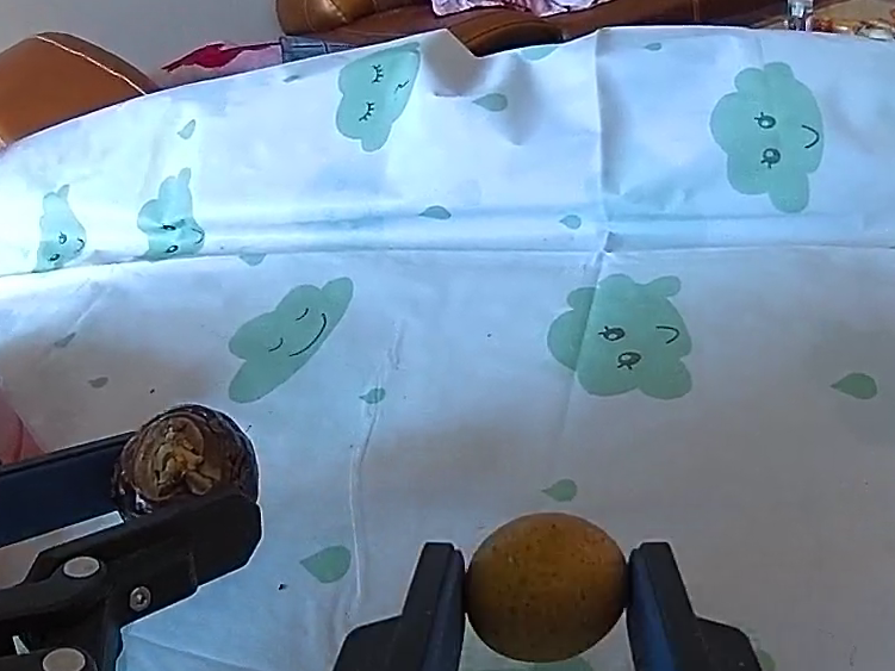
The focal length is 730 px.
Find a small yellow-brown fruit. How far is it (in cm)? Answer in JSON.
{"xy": [546, 589], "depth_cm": 11.1}
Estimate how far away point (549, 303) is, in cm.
25.3
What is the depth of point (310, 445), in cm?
21.4
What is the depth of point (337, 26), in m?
2.07
